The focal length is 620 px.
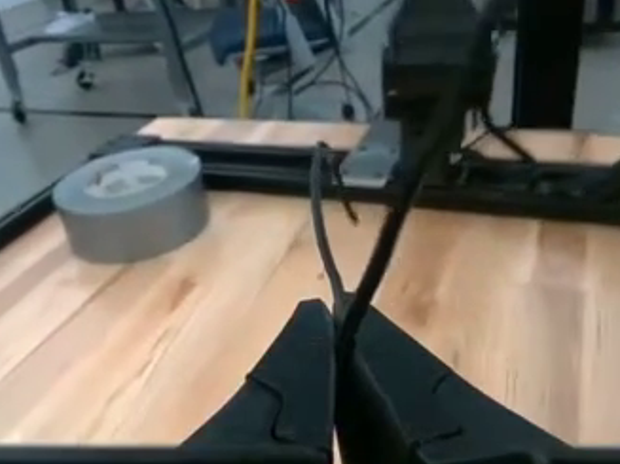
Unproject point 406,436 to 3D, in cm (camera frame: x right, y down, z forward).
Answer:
(1.0, 2.1, 6.4)

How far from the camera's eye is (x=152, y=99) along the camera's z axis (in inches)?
128.28

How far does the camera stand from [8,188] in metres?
2.504

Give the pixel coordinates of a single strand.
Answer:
(325, 239)

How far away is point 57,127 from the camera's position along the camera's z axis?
3.079 m

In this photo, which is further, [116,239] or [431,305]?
[116,239]

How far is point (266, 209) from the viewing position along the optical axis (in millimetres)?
603

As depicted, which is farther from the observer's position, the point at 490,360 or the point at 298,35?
the point at 298,35

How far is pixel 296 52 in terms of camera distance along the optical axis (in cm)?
218.7

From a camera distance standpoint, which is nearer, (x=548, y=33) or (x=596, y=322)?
(x=596, y=322)

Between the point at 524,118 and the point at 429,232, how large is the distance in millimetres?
494

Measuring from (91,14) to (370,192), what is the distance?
10.898 feet

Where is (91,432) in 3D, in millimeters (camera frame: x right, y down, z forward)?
(-137, 126, 376)

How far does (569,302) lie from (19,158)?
2836 millimetres

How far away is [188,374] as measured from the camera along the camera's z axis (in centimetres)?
41.4

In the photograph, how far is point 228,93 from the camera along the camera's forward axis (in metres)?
2.943

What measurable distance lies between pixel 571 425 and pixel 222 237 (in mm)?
327

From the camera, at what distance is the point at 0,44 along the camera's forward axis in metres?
3.206
